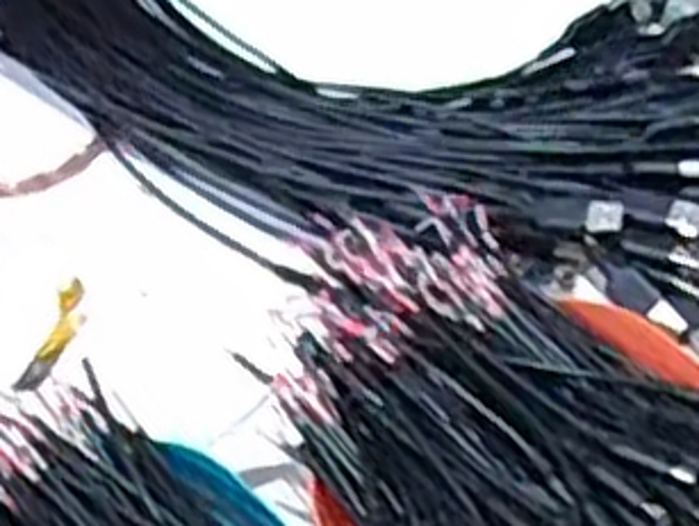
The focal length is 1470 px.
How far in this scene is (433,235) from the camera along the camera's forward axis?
19.98 inches

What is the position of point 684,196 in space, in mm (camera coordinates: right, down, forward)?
(125, -25, 544)

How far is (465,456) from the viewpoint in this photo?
17.55 inches

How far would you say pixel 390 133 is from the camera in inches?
23.01

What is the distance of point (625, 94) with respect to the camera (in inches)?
23.33

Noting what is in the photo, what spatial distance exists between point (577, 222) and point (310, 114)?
121 mm

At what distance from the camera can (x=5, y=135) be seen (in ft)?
2.037

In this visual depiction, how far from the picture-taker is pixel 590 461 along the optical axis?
42.6cm

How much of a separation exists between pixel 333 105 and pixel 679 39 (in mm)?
153

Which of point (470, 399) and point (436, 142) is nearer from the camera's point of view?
point (470, 399)

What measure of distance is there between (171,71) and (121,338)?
127 millimetres

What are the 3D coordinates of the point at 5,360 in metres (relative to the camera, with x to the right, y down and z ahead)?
(-0.126, 0.036, 0.552)

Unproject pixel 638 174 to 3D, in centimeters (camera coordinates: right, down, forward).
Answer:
(11.0, -3.4, 55.5)

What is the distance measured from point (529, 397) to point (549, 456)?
0.073ft

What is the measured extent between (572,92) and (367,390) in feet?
0.615

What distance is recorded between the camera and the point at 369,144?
58.0 centimetres

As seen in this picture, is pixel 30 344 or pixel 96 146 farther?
pixel 96 146

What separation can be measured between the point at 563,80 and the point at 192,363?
0.634 ft

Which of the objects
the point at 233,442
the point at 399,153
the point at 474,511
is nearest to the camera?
the point at 474,511

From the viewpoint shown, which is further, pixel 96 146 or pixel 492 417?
pixel 96 146

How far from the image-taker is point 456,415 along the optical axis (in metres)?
0.451

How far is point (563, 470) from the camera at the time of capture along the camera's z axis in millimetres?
426

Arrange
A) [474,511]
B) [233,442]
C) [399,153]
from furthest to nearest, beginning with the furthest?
[399,153] > [233,442] > [474,511]
